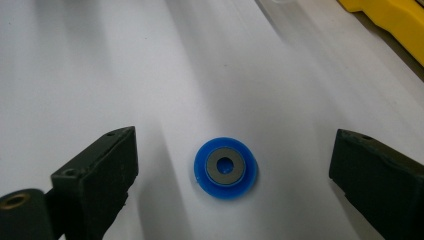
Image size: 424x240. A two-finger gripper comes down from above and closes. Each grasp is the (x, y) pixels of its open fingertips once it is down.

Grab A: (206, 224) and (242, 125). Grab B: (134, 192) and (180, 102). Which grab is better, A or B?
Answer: A

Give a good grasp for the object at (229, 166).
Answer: [[176, 148], [274, 190]]

